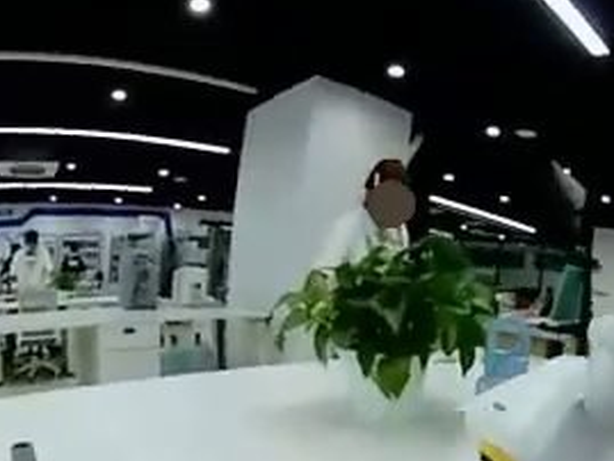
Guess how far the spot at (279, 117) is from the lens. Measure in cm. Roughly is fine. 361 cm.
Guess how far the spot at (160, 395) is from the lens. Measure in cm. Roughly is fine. 95 cm.
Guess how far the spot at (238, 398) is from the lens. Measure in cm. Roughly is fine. 94 cm.
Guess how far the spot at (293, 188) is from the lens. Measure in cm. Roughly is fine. 331 cm.
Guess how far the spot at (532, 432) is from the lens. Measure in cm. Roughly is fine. 13 cm.
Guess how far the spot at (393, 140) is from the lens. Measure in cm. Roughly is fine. 357 cm.
